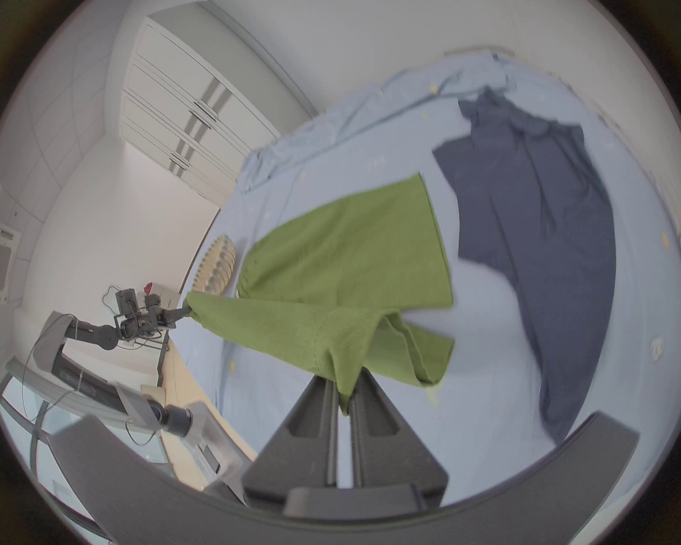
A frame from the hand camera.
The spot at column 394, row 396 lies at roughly 20 cm from the camera.
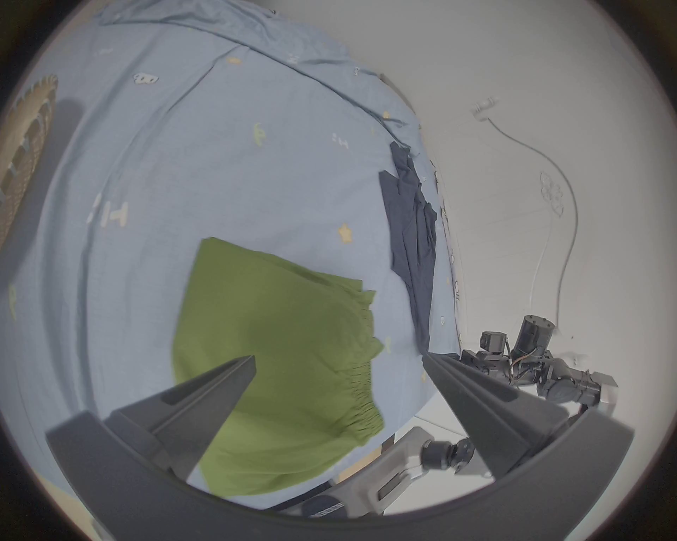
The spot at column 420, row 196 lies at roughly 57 cm from the camera.
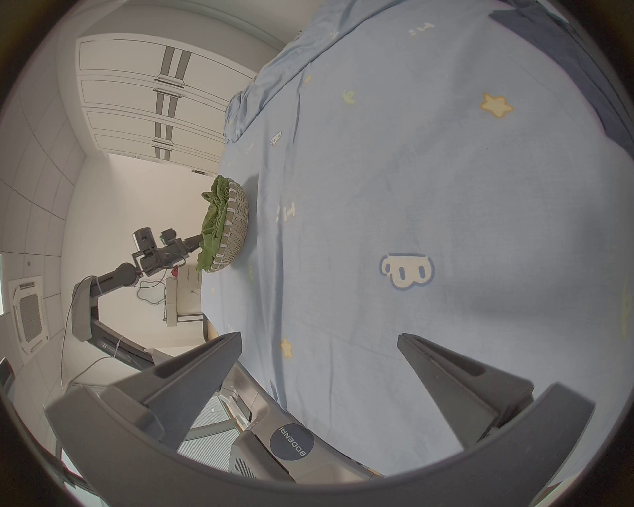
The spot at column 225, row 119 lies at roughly 79 cm from the camera.
